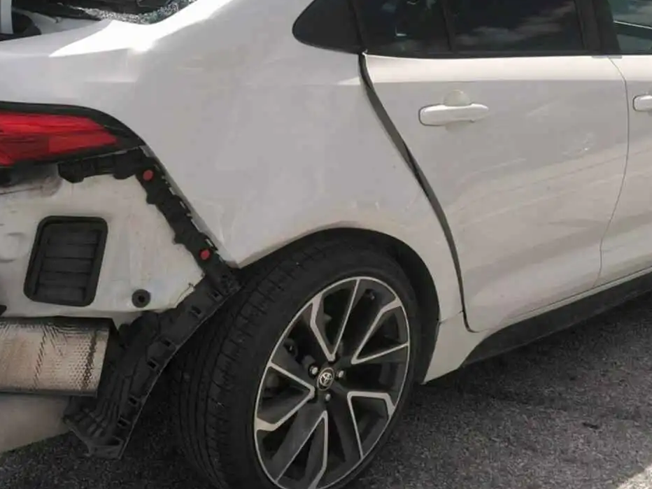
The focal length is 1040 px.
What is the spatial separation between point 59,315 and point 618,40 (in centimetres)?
211

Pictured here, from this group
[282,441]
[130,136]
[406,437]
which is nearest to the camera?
[130,136]

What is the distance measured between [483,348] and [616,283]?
0.74 metres

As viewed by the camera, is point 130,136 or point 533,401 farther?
point 533,401

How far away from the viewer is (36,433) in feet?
8.17

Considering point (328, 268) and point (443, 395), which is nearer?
point (328, 268)

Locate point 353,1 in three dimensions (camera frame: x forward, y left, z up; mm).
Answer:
(2684, -71, 632)

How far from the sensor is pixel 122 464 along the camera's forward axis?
9.95 ft

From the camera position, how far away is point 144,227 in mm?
2344

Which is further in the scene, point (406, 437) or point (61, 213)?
point (406, 437)

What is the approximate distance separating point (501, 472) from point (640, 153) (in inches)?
46.3

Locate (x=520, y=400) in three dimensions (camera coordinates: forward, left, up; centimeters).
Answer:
(361, -66, -53)

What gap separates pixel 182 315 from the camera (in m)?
2.43

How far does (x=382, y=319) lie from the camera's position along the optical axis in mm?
2867

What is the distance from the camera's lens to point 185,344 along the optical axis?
101 inches

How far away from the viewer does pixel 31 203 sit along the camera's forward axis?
2.27 meters

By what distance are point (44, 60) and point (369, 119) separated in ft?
2.78

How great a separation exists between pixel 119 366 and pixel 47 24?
0.85 m

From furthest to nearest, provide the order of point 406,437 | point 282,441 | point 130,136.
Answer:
point 406,437
point 282,441
point 130,136

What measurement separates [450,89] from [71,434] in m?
1.38

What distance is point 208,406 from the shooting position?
2559 mm

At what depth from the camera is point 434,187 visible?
284 cm

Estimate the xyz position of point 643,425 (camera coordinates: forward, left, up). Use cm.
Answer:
(352, -104, -59)
